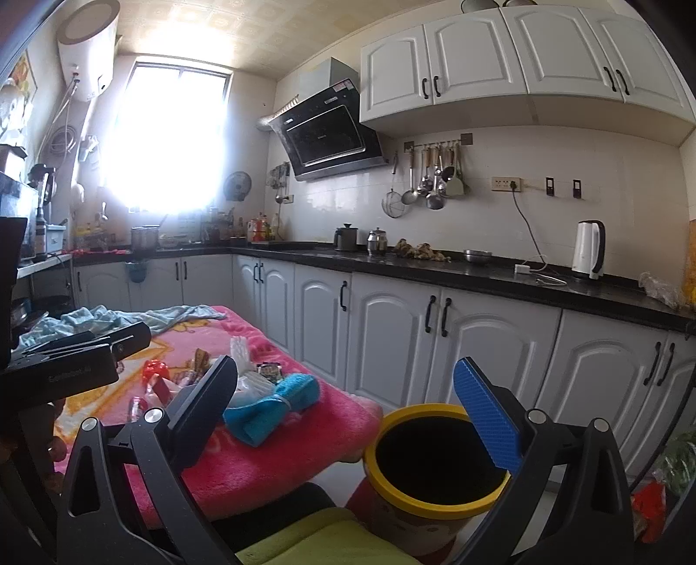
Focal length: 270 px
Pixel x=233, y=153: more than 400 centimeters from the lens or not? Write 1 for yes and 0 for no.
0

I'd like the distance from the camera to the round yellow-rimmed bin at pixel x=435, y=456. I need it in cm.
46 centimeters

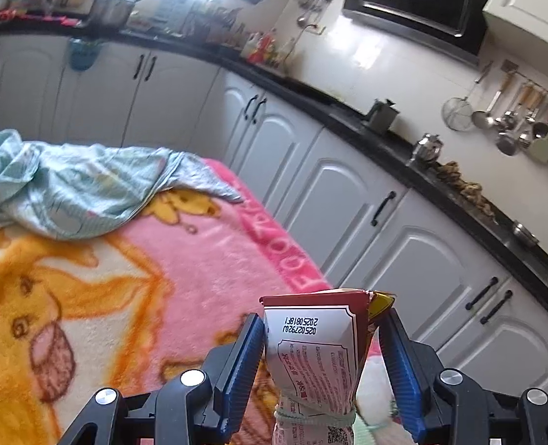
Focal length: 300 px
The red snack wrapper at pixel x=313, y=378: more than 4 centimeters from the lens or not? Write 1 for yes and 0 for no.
1

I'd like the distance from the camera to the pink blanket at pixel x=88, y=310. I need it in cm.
26 centimeters

